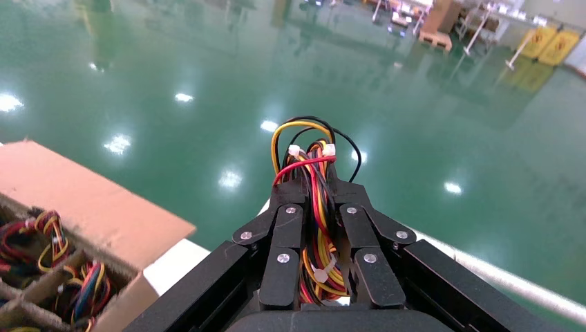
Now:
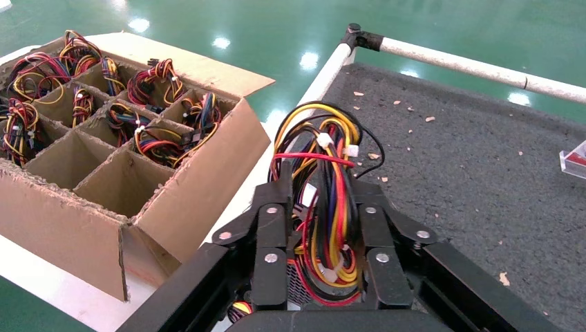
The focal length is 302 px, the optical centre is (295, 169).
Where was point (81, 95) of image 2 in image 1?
out of view
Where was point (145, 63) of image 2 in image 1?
[27, 207]
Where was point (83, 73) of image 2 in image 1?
out of view
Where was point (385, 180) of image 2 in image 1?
out of view
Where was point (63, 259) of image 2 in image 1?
out of view
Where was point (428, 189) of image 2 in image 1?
out of view
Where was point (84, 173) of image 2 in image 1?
out of view
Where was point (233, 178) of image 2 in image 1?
out of view
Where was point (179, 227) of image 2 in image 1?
out of view
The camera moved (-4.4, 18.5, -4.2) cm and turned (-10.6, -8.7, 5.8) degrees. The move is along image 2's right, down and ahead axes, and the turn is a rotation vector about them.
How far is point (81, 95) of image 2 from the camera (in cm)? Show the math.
Same point in image 1: out of view, so can't triangulate
Estimated depth ≈ 43.9 cm
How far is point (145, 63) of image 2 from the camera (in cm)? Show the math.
Same point in image 1: (27, 207)
Lens distortion: small
With the camera's turn undone = (27, 207) rotated by (10.6, 8.7, -5.8) degrees = (104, 171)
Shift in y = 171 - 63 = 108 px
Pixels from centre = 171 - 169 = 2 px
Depth = (focal length × move down - pixels from centre × move ahead) / shift = (302 × 18.5 - 2 × (-4.2)) / 108 = (5587 - (-8.4)) / 108 = 5595.4 / 108 = 51.8 cm
